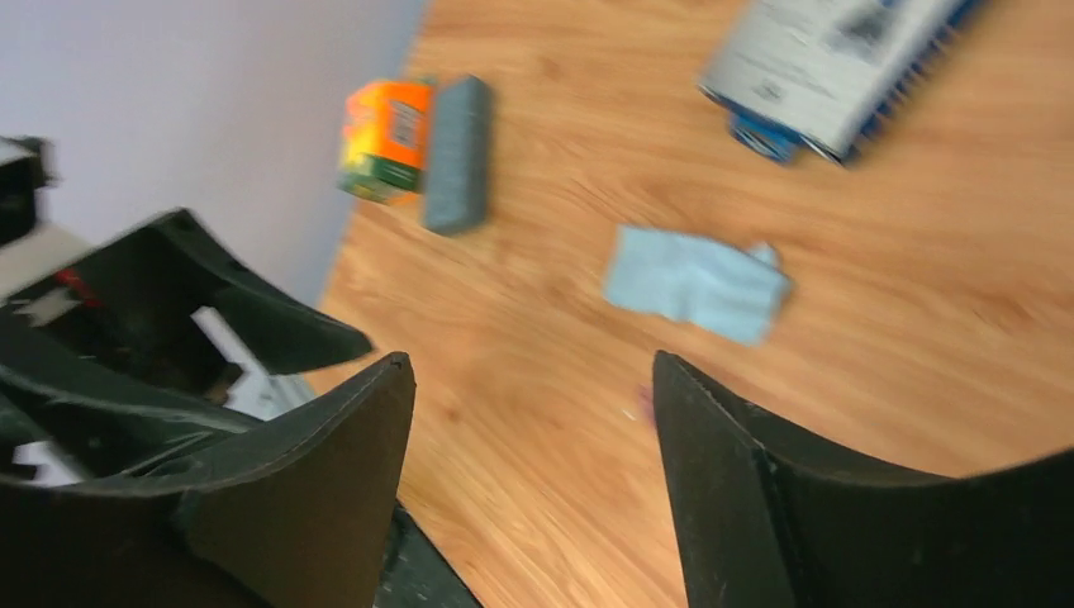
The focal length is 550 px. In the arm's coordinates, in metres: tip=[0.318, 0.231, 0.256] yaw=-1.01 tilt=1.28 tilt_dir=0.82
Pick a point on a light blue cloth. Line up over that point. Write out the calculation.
Light blue cloth: pixel (684, 278)
Going straight down, the gripper lands at: (793, 421)
Gap right in the image ≈ -0.053 m
Gap up in the image ≈ 0.100 m
Image right, in the arm's axes = (cos(yaw), sin(yaw)) = (cos(-1.01), sin(-1.01)) = (0.532, -0.847)
Image up, in the arm's axes = (-sin(yaw), cos(yaw)) = (0.847, 0.532)
Move = gap right * image right + gap up * image up = -0.053 * (0.532, -0.847) + 0.100 * (0.847, 0.532) = (0.057, 0.098) m
Target = tip + move = (0.318, 0.231) + (0.057, 0.098) = (0.375, 0.329) m
Distance to move = sqrt(0.057^2 + 0.098^2) = 0.113 m
Lined up to begin with (within 0.02 m)? 0.113 >= 0.02, so no
